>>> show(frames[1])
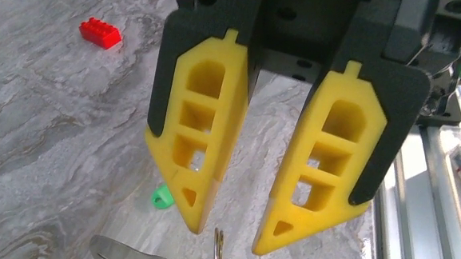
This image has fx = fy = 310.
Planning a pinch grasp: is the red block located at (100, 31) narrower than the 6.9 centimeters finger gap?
Yes
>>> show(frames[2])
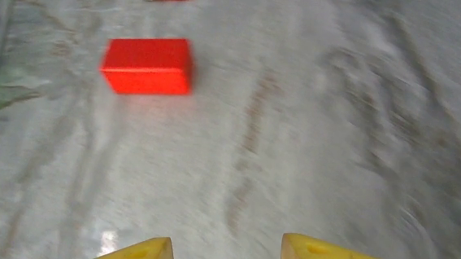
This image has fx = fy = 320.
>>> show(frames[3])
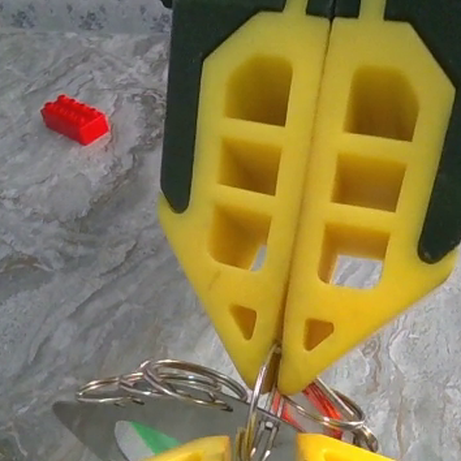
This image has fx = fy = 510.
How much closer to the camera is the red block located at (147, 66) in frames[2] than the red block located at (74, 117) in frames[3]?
27.2 centimeters
